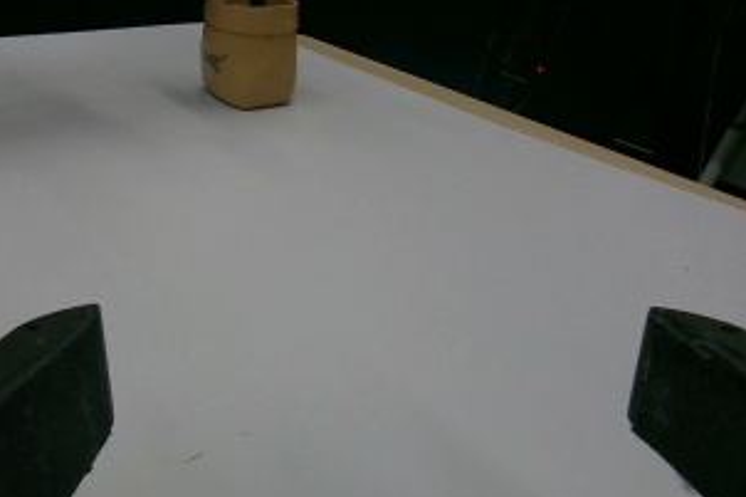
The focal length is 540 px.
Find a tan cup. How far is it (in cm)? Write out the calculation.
Position in the image: (248, 48)
Endpoints: (203, 51), (295, 51)
Apparent size = 295 - 203 = 92 px
Physical size ≈ 7.2 cm
Distance = focal length * physical size / apparent size = 540 * 7.2 / 92 = 42.3 cm
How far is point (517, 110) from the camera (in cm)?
186.8
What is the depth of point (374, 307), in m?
0.247
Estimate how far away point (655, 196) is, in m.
0.370
